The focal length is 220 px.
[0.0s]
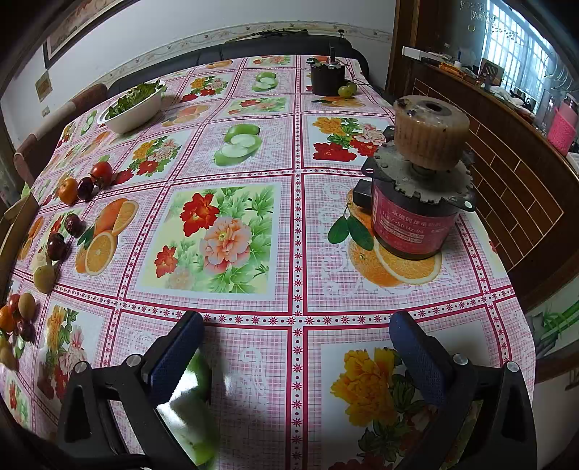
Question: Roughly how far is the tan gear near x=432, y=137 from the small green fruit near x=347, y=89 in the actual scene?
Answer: Approximately 31.0 cm.

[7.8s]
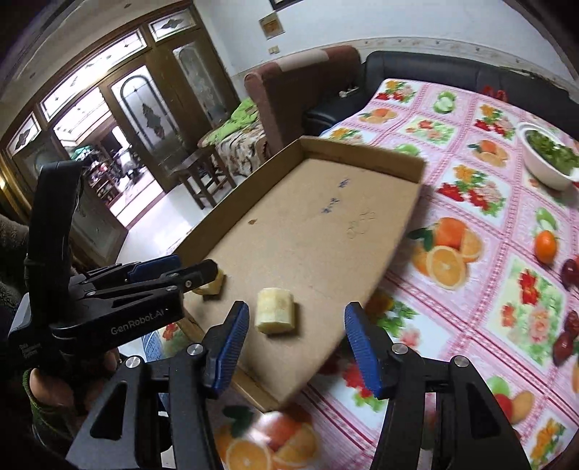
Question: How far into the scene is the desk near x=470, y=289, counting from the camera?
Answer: Approximately 15.4 cm.

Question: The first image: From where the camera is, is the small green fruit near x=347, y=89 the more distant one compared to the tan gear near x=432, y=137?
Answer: Yes.

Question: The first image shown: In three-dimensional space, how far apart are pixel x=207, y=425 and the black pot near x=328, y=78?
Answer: Approximately 42.1 cm.

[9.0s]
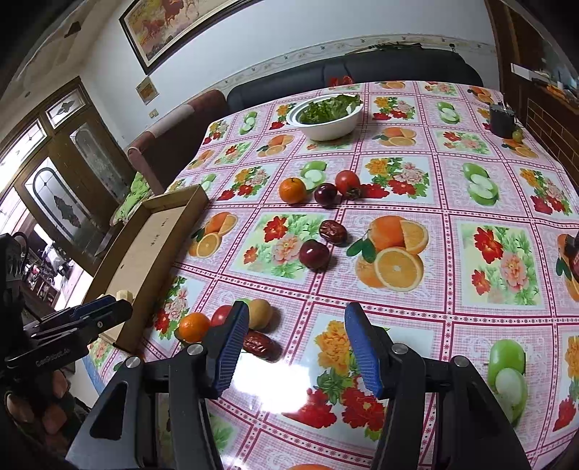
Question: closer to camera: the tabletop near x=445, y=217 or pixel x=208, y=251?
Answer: The tabletop near x=445, y=217.

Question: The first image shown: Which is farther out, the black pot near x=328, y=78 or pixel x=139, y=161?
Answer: The black pot near x=328, y=78.

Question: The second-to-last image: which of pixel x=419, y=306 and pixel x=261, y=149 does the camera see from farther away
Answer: Pixel x=261, y=149.

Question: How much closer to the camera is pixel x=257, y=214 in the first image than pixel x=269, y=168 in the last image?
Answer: 22.1 cm.

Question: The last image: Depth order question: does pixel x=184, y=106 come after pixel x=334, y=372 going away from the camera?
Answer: Yes.

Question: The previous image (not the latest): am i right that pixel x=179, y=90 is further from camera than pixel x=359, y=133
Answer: Yes.

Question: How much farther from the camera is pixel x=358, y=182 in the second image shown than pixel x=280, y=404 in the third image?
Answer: 13.3 cm.

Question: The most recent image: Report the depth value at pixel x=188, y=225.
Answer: Approximately 33.0 cm.

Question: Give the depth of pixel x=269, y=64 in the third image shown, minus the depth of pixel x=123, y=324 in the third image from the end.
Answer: 118.4 cm.

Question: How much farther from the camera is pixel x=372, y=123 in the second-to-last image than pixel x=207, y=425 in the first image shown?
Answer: 29.8 cm.

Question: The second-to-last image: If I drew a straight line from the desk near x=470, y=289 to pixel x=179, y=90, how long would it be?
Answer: Approximately 324.6 cm.

